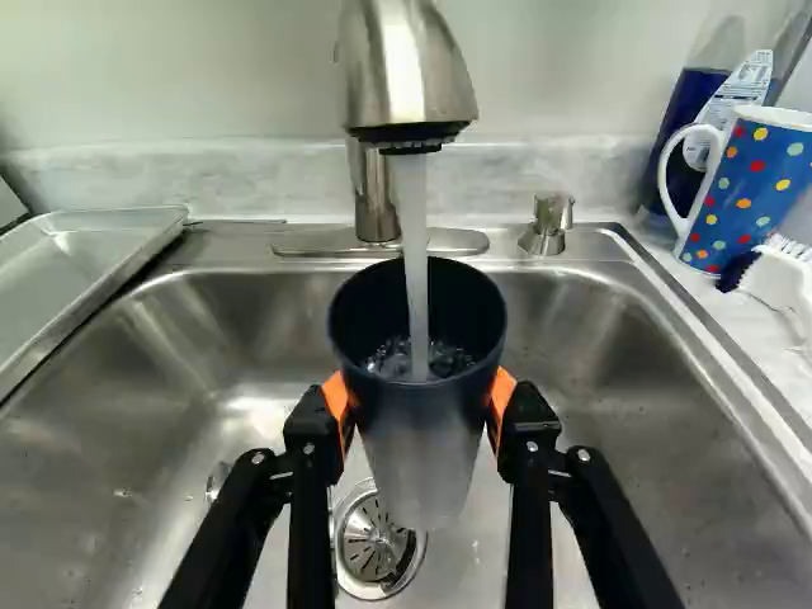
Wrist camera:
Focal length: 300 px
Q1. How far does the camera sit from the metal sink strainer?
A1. Around 32.7 cm.

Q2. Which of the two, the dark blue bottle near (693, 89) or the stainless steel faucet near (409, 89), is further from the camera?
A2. The dark blue bottle.

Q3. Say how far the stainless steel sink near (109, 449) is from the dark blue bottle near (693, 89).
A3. Around 65.7 cm.

